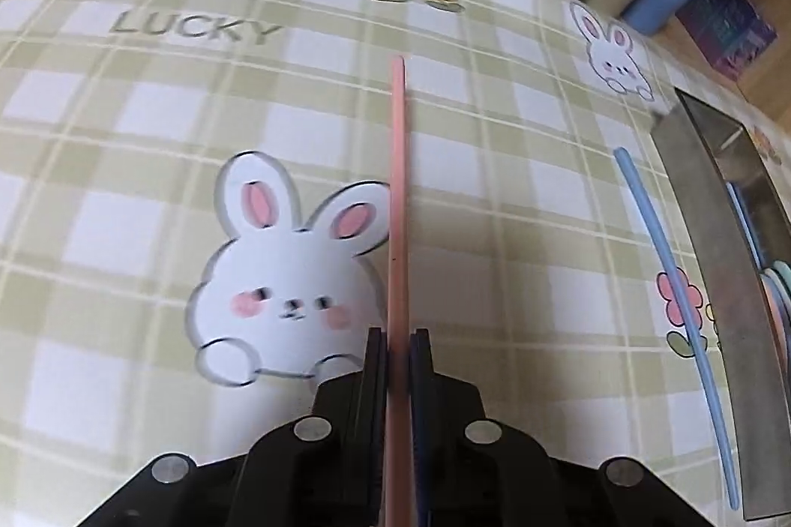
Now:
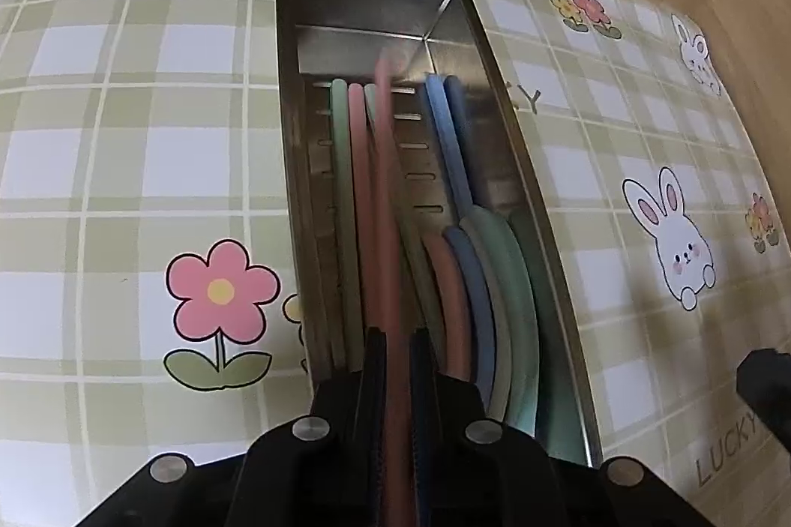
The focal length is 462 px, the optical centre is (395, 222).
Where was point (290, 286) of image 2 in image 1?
[706, 299]
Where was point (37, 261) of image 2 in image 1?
[582, 262]
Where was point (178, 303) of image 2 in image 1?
[666, 302]
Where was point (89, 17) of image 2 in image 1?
[539, 85]
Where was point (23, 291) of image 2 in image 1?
[578, 283]
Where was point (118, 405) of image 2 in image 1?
[648, 366]
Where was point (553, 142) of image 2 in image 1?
hidden
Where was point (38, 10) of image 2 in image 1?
[491, 61]
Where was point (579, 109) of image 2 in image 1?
hidden
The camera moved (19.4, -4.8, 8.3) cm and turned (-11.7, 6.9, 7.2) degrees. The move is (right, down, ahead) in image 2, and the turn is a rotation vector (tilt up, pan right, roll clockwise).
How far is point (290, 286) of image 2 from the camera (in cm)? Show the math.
In image 1: (706, 299)
Lens distortion: too large to triangulate
Depth ≈ 16.5 cm
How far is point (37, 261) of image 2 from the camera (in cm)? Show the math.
In image 1: (582, 262)
Lens distortion: too large to triangulate
Depth ≈ 13.2 cm
